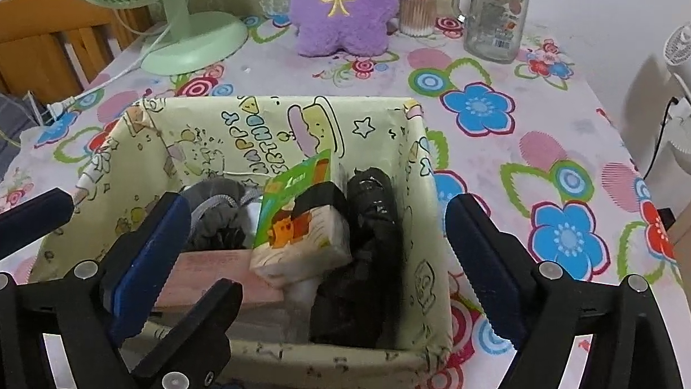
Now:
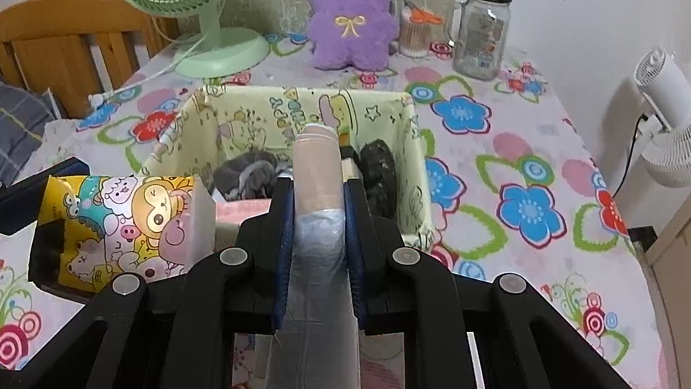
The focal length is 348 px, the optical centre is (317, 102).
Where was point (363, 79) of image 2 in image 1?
[357, 66]
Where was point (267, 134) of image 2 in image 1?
[225, 158]
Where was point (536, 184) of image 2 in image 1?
[574, 200]
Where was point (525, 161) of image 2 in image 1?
[559, 169]
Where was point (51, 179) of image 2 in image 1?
moved
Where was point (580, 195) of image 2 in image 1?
[623, 211]
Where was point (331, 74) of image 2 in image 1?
[318, 62]
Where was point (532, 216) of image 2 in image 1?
[571, 246]
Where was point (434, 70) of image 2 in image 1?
[442, 51]
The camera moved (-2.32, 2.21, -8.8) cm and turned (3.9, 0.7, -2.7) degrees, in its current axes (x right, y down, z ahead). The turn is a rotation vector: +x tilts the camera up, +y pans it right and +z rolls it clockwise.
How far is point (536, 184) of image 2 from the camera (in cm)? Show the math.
Same point in image 1: (574, 200)
Lens distortion: too large to triangulate
Depth ≈ 31.4 cm
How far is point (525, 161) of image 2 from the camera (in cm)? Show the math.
Same point in image 1: (559, 169)
Lens distortion: too large to triangulate
Depth ≈ 34.7 cm
